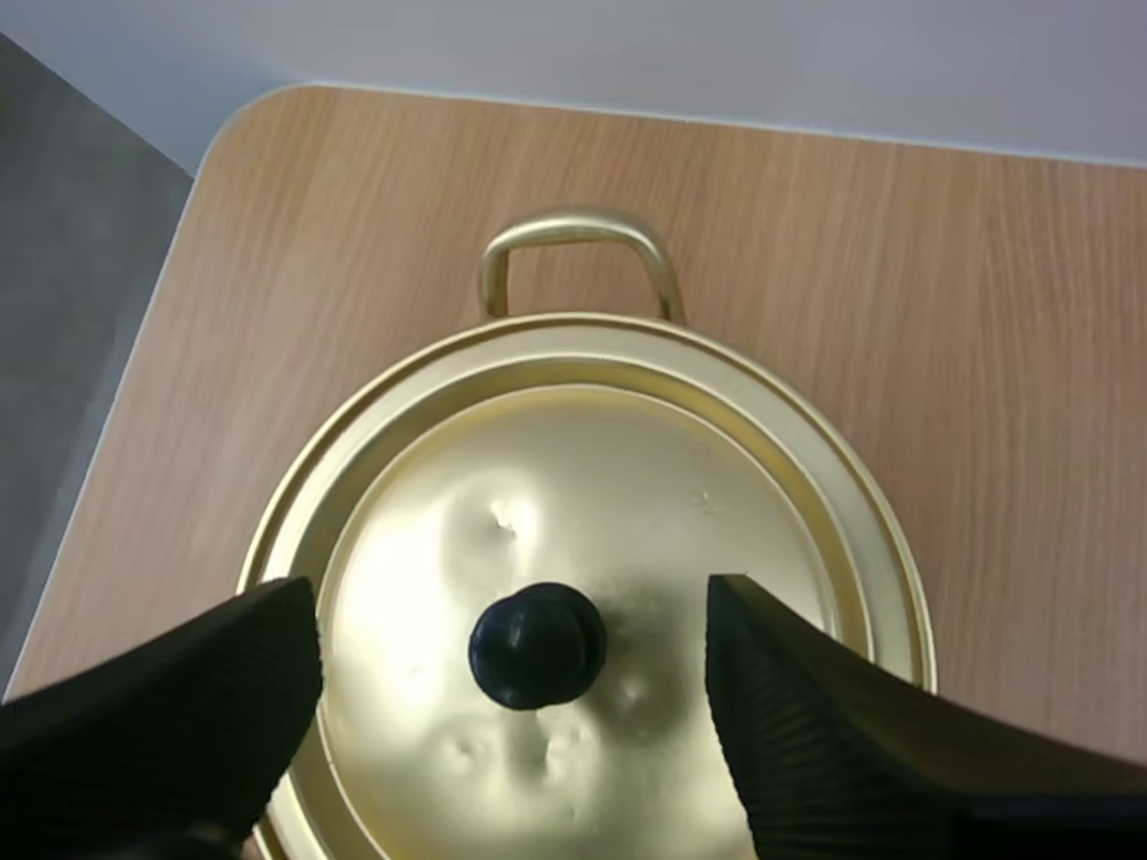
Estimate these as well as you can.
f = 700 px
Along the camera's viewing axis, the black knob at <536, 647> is 14 cm out.
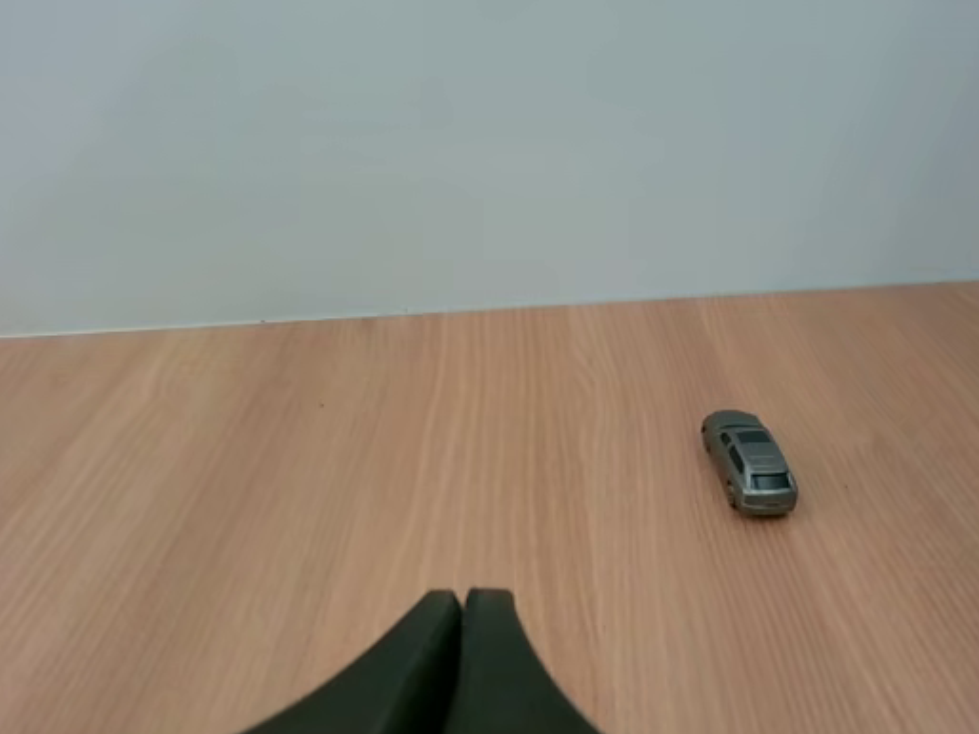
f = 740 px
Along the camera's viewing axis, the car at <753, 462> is 31 cm out.
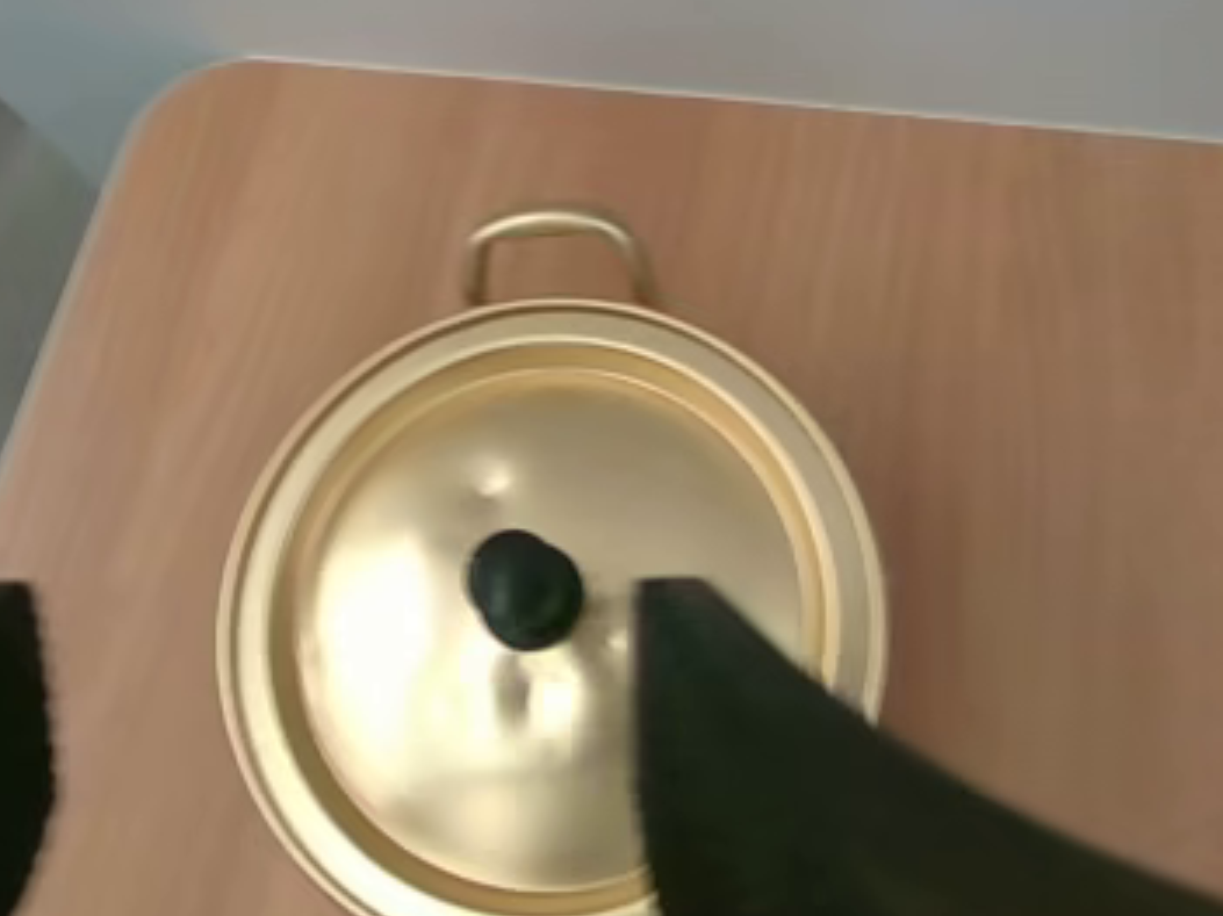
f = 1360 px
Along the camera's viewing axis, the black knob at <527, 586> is 32 cm out.
